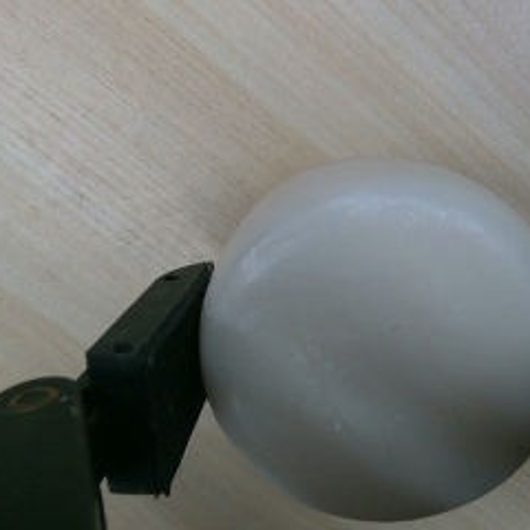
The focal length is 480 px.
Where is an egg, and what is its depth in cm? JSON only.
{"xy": [387, 325], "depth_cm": 7.4}
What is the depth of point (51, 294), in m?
0.130
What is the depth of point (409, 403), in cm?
7.7
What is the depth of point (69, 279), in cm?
12.9
